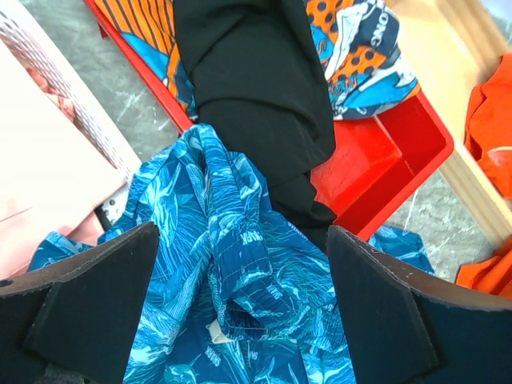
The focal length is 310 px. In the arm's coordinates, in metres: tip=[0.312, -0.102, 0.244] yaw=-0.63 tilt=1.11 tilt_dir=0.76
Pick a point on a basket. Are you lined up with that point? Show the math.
Basket: at (22, 34)
Going straight down, the gripper lands at: (199, 241)
Gap right in the picture ≈ -0.163 m
Gap up in the picture ≈ 0.181 m
Picture right, in the arm's axes = (cos(yaw), sin(yaw)) = (cos(-0.63), sin(-0.63)) = (0.808, -0.589)
Picture up, in the arm's axes = (-sin(yaw), cos(yaw)) = (0.589, 0.808)
Move = gap right × picture right + gap up × picture up = -0.163 × (0.808, -0.589) + 0.181 × (0.589, 0.808) = (-0.025, 0.242) m
New position = tip + move = (0.312, -0.102) + (-0.025, 0.242) = (0.287, 0.140) m
Length of the move = √((-0.025)² + 0.242²) = 0.243 m
Lined up (within 0.02 m)? 0.243 ≥ 0.02, so no
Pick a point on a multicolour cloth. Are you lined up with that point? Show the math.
Multicolour cloth: at (369, 76)
Going straight down, the gripper lands at: (199, 241)
Gap right in the picture ≈ 0.221 m
Gap up in the picture ≈ 0.226 m
Picture right, in the arm's axes = (cos(yaw), sin(yaw)) = (cos(-0.63), sin(-0.63)) = (0.808, -0.589)
Picture up, in the arm's axes = (-sin(yaw), cos(yaw)) = (0.589, 0.808)
Move = gap right × picture right + gap up × picture up = 0.221 × (0.808, -0.589) + 0.226 × (0.589, 0.808) = (0.312, 0.052) m
New position = tip + move = (0.312, -0.102) + (0.312, 0.052) = (0.624, -0.050) m
Length of the move = √(0.312² + 0.052²) = 0.316 m
Lined up (within 0.02 m)? 0.316 ≥ 0.02, so no
